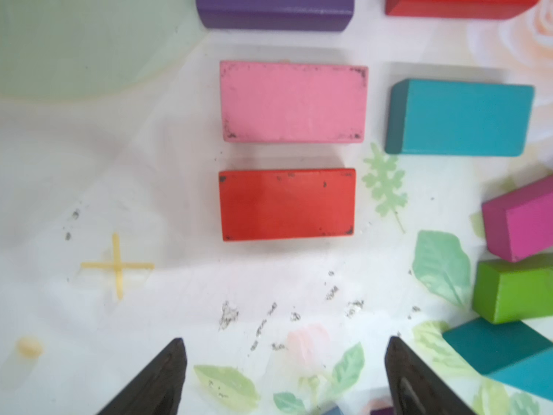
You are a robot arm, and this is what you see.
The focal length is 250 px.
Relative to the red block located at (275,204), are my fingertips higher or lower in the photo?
lower

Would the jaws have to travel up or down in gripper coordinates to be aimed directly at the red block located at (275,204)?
up

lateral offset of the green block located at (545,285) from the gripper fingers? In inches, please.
right: 5.5 inches

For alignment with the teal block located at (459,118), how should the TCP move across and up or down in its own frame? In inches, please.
right: 2.9 inches / up: 2.9 inches

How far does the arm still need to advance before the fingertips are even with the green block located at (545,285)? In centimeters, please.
4.1 centimeters

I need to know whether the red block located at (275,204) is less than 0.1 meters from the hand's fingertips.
yes

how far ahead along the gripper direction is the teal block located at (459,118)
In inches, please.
2.0 inches

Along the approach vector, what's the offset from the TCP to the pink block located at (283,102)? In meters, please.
0.048 meters

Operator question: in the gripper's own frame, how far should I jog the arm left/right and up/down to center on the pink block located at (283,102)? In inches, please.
left: 0.1 inches / up: 3.2 inches

